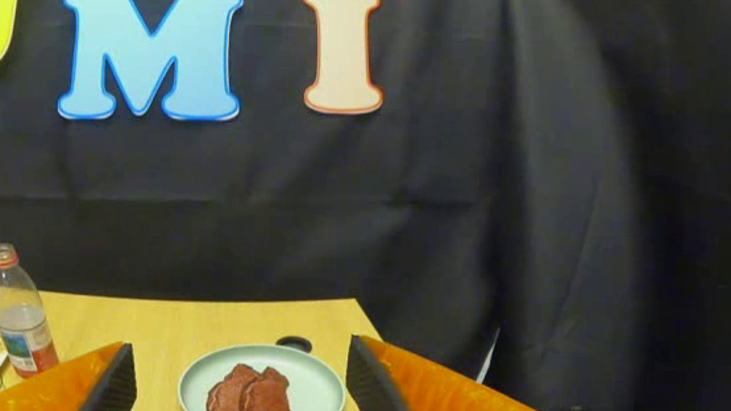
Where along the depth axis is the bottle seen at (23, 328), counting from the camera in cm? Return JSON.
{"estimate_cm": 31.8}
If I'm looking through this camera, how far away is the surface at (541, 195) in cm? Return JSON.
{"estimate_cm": 77.4}
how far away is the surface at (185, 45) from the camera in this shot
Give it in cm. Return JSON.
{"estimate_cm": 65.1}
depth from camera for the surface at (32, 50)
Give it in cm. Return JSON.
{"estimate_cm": 54.7}
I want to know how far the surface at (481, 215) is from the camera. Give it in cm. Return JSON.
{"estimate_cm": 87.6}
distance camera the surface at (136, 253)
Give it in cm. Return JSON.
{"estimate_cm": 70.8}
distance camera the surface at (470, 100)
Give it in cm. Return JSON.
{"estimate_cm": 84.8}
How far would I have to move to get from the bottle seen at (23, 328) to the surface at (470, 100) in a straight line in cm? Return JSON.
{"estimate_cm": 87.2}
